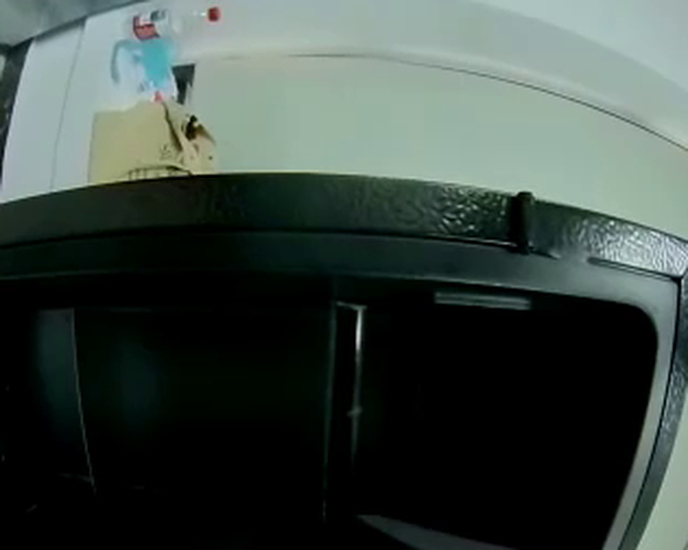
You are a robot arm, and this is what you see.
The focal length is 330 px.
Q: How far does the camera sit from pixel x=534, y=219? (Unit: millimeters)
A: 125
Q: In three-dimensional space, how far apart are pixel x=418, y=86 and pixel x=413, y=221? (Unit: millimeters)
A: 811
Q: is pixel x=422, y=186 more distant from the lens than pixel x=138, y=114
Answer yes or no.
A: No.
